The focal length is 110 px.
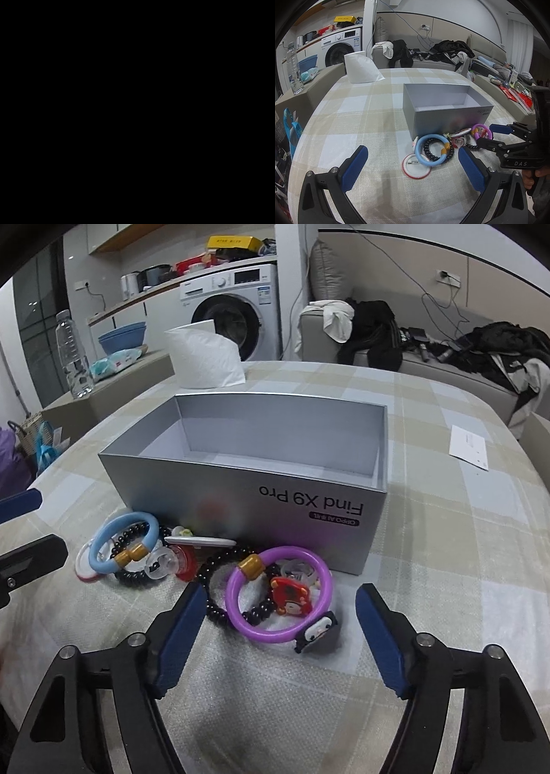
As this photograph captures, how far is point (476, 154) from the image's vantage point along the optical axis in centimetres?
16.2

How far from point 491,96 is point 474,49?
6.850 feet

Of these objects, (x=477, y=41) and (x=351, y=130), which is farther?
(x=477, y=41)

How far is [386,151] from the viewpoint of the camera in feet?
0.52

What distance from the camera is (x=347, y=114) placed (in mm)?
217

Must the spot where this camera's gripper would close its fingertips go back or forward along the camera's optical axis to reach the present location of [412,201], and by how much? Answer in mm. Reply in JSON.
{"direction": "back", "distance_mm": 28}

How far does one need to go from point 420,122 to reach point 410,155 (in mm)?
53

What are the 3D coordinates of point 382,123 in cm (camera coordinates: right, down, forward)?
(-6.0, 1.2, 20.6)

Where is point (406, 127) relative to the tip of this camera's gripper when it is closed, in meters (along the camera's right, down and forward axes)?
(-0.011, -0.015, 0.073)

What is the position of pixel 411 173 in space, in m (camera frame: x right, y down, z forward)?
(-0.001, 0.077, 0.132)

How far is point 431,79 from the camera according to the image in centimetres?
41.6

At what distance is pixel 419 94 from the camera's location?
0.23m

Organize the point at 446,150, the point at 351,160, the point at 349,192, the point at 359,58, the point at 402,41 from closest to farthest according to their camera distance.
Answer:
the point at 351,160, the point at 349,192, the point at 446,150, the point at 359,58, the point at 402,41

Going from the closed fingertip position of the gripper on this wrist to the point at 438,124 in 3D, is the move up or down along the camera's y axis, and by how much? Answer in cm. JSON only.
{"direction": "up", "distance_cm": 2.3}

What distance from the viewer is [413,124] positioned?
0.16 meters

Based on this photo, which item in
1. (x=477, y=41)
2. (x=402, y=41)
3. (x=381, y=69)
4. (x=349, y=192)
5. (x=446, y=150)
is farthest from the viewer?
(x=477, y=41)

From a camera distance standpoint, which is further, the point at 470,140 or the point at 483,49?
the point at 483,49

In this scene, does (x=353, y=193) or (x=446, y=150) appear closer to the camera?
(x=353, y=193)

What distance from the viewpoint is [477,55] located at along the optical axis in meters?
1.70

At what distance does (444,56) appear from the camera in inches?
50.37

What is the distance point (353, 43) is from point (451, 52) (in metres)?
1.32

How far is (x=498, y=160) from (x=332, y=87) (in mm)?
567

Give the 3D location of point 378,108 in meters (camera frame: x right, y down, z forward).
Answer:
(-0.080, -0.022, 0.243)

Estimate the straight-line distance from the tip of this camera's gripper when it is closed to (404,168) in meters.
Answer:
0.04

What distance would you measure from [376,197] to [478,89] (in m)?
0.53

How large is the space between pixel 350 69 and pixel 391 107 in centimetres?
25.2

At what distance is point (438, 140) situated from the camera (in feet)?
0.61
